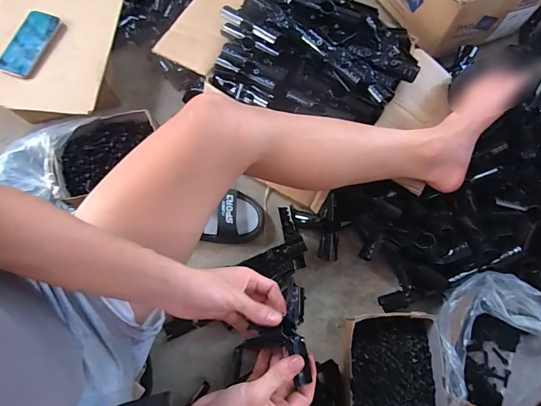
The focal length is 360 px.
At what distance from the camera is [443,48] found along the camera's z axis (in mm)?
766

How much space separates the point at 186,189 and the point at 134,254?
0.388 ft

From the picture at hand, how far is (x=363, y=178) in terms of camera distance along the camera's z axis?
1.947ft

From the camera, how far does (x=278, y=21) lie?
2.155ft

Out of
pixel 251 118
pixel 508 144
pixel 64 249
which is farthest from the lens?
pixel 508 144

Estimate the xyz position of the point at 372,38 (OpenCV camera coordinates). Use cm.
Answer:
(19.2, -30.6, 66.8)

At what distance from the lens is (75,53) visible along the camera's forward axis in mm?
775

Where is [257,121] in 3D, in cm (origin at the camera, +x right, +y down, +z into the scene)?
(-1.6, -11.5, 51.5)

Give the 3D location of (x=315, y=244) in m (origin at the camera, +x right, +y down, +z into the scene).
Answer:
(0.093, 0.083, 0.723)

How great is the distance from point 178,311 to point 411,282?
432 millimetres

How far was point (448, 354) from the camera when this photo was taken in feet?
1.786

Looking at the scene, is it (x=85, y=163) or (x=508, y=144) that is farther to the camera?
(x=85, y=163)

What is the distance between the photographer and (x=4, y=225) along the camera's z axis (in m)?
0.374

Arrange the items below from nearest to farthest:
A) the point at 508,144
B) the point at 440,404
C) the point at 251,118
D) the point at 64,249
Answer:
1. the point at 64,249
2. the point at 251,118
3. the point at 440,404
4. the point at 508,144

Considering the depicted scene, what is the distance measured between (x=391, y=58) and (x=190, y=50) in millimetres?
378

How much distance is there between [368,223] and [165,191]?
36.8 centimetres

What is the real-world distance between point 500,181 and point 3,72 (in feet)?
3.140

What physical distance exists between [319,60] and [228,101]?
8.81 inches

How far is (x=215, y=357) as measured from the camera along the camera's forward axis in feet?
2.211

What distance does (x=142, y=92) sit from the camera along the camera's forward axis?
2.900ft

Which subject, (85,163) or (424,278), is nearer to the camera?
(424,278)

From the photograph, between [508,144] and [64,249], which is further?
[508,144]

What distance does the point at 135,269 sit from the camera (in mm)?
408
